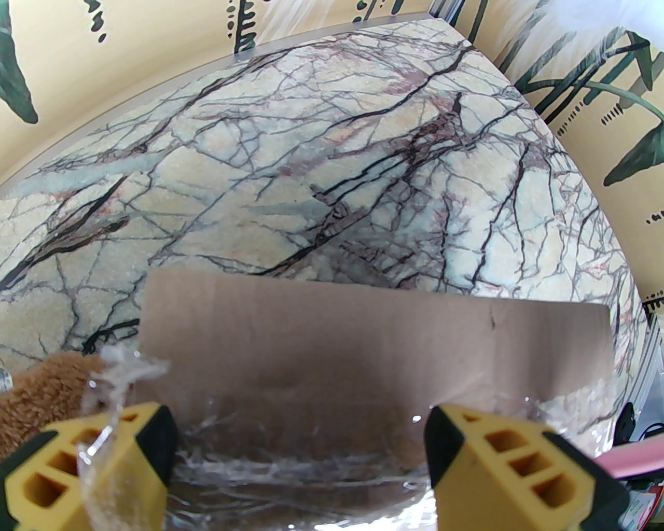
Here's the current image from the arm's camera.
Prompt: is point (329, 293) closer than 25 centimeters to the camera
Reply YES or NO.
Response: YES

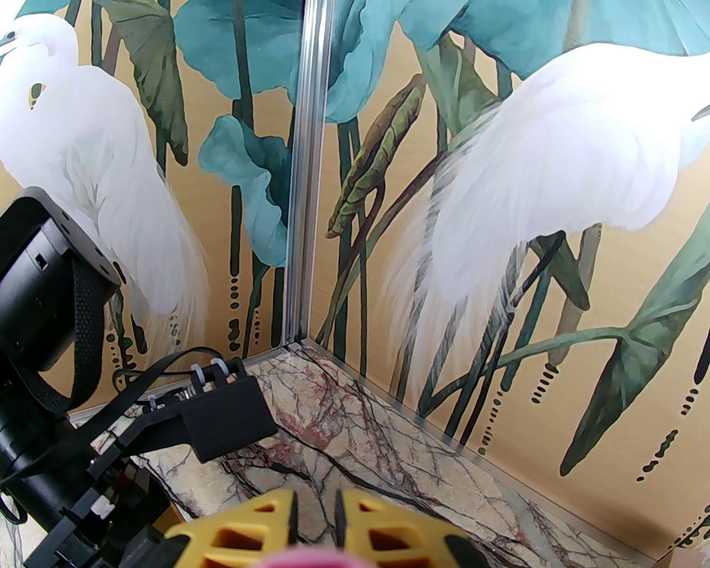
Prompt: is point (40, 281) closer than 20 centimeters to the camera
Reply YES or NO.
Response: YES

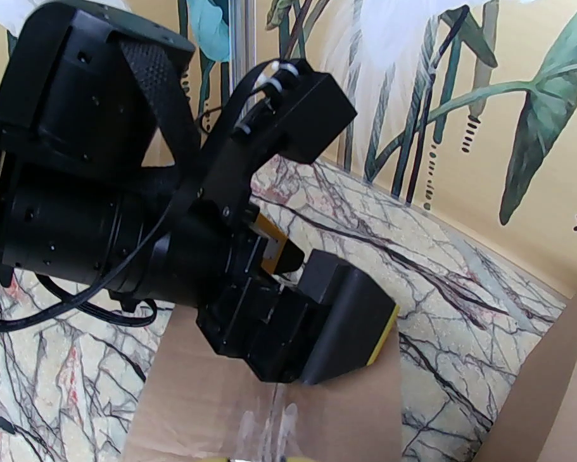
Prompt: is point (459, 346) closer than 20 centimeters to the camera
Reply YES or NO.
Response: NO

